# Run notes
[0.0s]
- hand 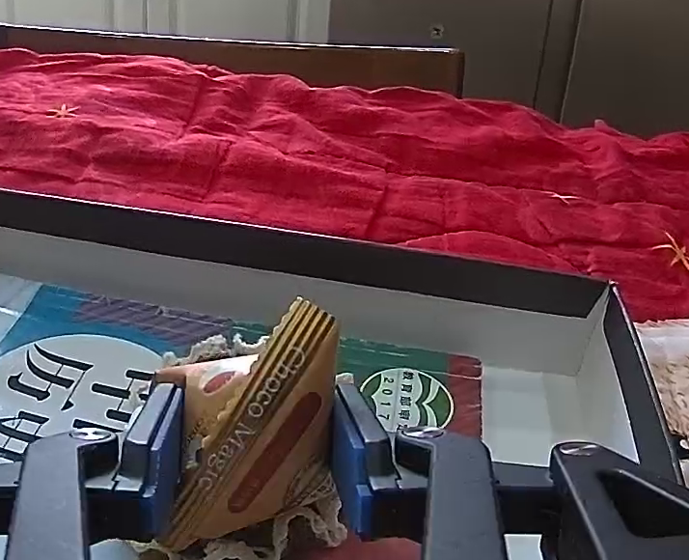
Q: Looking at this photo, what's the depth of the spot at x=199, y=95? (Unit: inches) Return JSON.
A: {"value_in": 16.6}
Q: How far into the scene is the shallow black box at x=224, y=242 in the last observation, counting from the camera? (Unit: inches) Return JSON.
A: {"value_in": 9.4}
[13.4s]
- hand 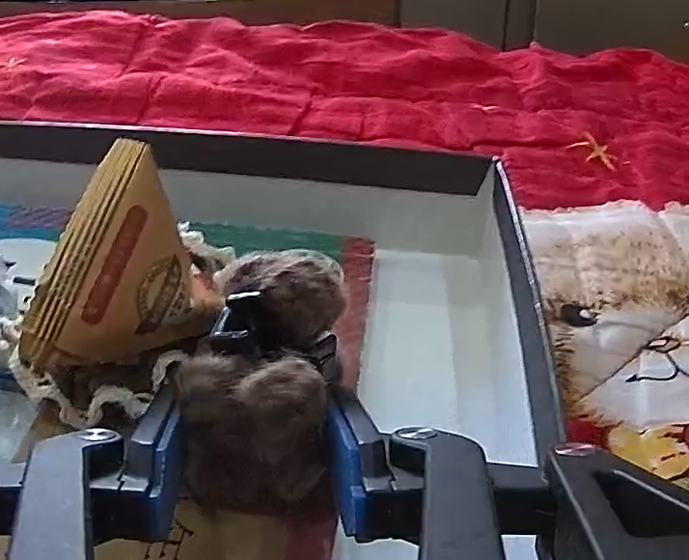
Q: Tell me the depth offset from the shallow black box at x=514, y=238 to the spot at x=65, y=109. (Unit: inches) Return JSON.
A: {"value_in": 5.7}
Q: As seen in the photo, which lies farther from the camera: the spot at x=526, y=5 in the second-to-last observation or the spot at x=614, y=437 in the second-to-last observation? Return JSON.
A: {"value": "spot at x=526, y=5 in the second-to-last observation"}
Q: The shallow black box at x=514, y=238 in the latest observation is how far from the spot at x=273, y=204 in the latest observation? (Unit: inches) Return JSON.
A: {"value_in": 3.5}
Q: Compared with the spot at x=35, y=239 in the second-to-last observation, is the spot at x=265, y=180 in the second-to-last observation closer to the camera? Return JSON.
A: {"value": false}
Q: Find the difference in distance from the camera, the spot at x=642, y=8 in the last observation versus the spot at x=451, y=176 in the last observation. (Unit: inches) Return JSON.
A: {"value_in": 37.2}
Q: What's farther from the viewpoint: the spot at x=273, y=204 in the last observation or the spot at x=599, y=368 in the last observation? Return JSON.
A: {"value": "spot at x=273, y=204 in the last observation"}
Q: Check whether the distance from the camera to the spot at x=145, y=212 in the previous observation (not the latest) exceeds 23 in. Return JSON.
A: {"value": false}
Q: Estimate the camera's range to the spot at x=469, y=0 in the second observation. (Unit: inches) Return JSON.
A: {"value_in": 47.9}
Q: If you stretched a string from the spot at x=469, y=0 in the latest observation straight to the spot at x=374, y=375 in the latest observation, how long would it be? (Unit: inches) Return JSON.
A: {"value_in": 45.9}
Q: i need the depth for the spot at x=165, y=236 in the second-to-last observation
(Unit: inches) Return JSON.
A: {"value_in": 9.4}
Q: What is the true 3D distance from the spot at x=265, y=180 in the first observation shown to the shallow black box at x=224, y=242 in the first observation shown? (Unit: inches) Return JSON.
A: {"value_in": 4.4}
